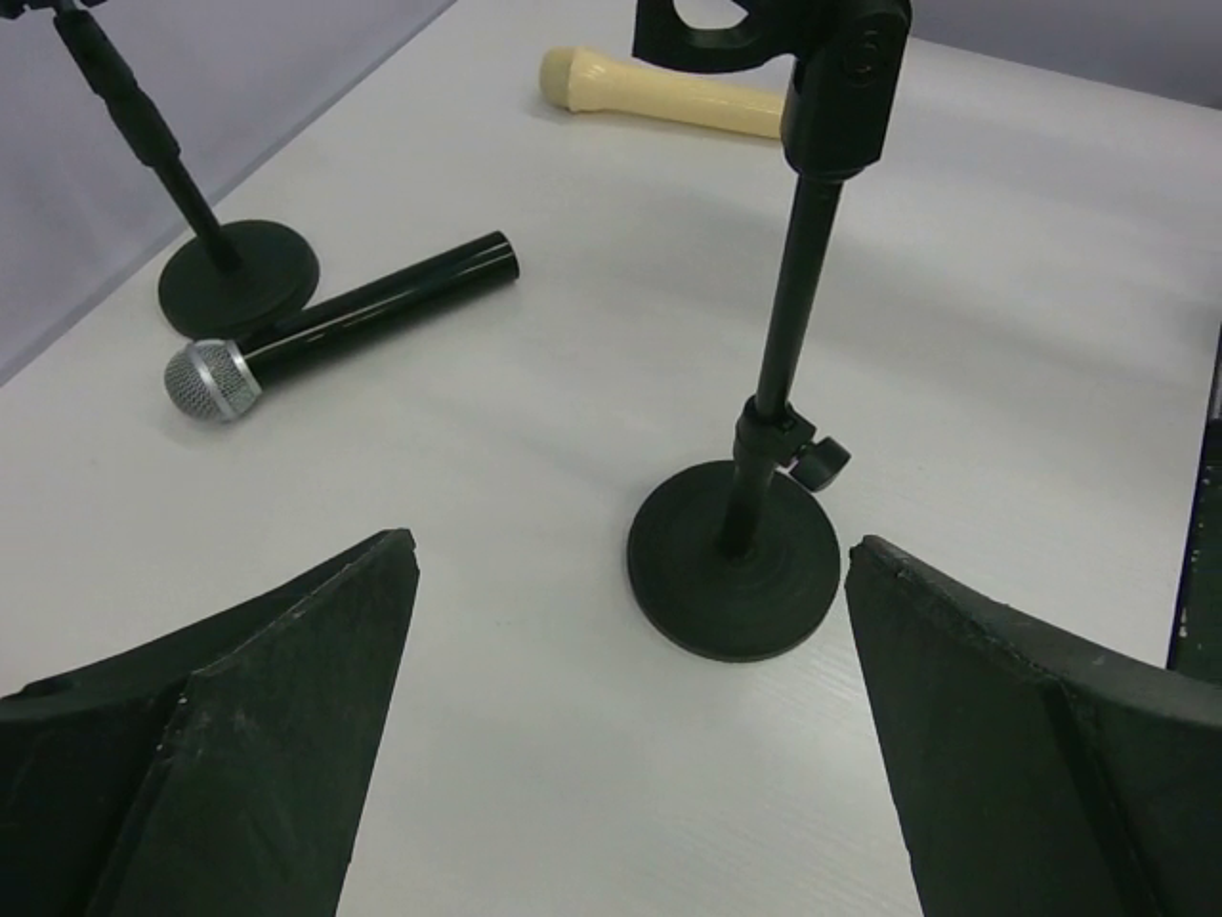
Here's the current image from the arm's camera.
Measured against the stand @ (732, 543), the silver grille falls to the left in the image.
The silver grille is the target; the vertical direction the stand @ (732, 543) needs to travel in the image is up.
